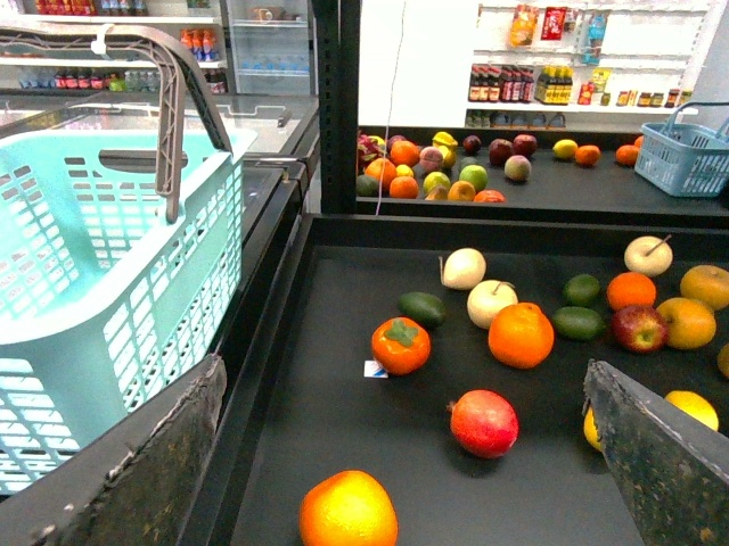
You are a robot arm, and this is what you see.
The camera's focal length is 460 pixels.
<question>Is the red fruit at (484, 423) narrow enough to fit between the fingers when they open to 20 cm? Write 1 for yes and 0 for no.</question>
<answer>1</answer>
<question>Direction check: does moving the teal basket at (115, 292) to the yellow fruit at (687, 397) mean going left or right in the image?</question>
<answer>right</answer>
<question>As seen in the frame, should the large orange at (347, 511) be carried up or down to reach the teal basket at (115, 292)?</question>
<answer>up</answer>
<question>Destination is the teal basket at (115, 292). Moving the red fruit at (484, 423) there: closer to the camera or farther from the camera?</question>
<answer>closer</answer>
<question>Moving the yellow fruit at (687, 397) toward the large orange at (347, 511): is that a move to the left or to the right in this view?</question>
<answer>left</answer>
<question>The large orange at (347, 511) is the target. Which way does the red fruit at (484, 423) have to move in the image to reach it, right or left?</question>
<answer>left</answer>
